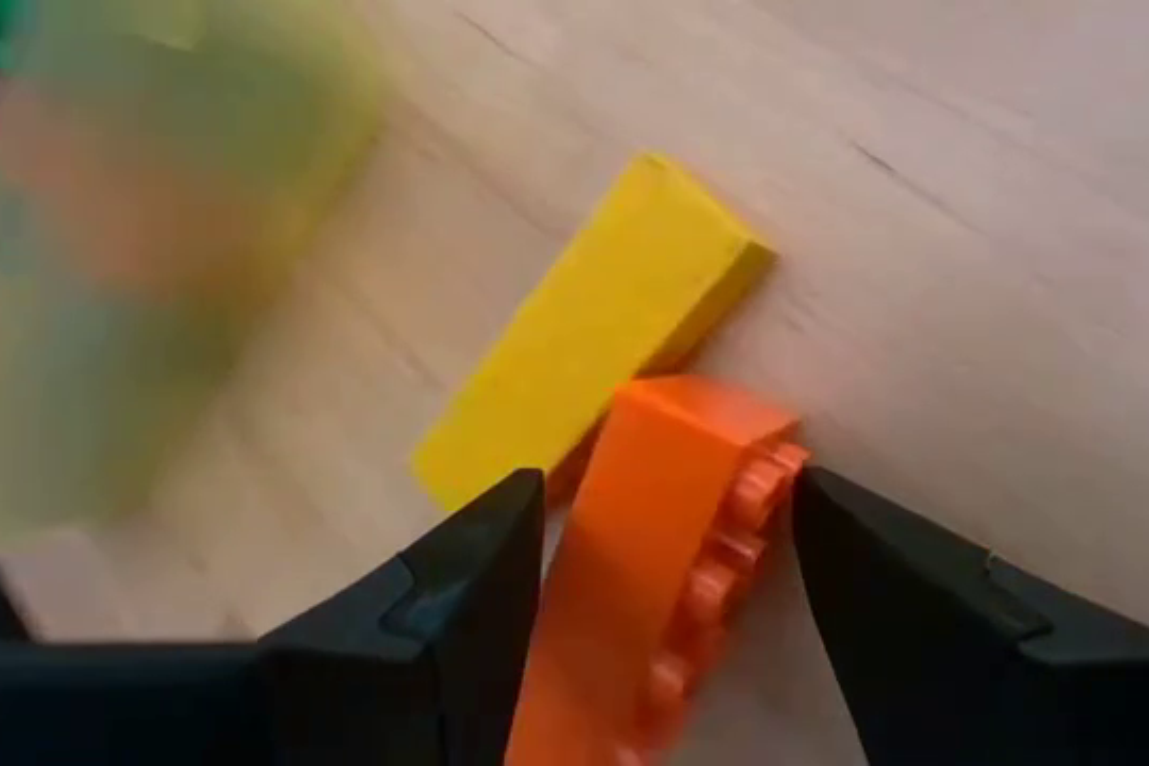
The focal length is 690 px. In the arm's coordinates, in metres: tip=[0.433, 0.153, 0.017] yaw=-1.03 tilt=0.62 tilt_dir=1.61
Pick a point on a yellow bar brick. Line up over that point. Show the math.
Yellow bar brick: pixel (584, 352)
Spot straight below the gripper: (683, 500)
Error right in the image ≈ -0.019 m
Error up in the image ≈ 0.023 m
Image right, in the arm's axes = (cos(yaw), sin(yaw)) = (cos(-1.03), sin(-1.03)) = (0.515, -0.857)
Image up, in the arm's axes = (-sin(yaw), cos(yaw)) = (0.857, 0.515)
Move = error right * image right + error up * image up = -0.019 * (0.515, -0.857) + 0.023 * (0.857, 0.515) = (0.010, 0.028) m
New position = tip + move = (0.433, 0.153) + (0.010, 0.028) = (0.443, 0.181) m
Length of the move = sqrt(0.010^2 + 0.028^2) = 0.030 m
Lined up already (within 0.02 m)? 0.030 >= 0.02, so no
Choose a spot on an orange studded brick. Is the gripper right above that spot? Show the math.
Orange studded brick: pixel (669, 564)
Spot straight below the gripper: (683, 500)
Error right in the image ≈ 0.005 m (measured in the arm's xy plane; from this camera angle, the point appears left of the landing spot)
Error up in the image ≈ -0.005 m
Image right, in the arm's axes = (cos(yaw), sin(yaw)) = (cos(-1.03), sin(-1.03)) = (0.515, -0.857)
Image up, in the arm's axes = (-sin(yaw), cos(yaw)) = (0.857, 0.515)
Move = error right * image right + error up * image up = 0.005 * (0.515, -0.857) + (-0.005) * (0.857, 0.515) = (-0.002, -0.007) m
New position = tip + move = (0.433, 0.153) + (-0.002, -0.007) = (0.431, 0.146) m
Length of the move = sqrt((-0.002)^2 + (-0.007)^2) = 0.007 m
Lined up (within 0.02 m)? 0.007 < 0.02, so yes
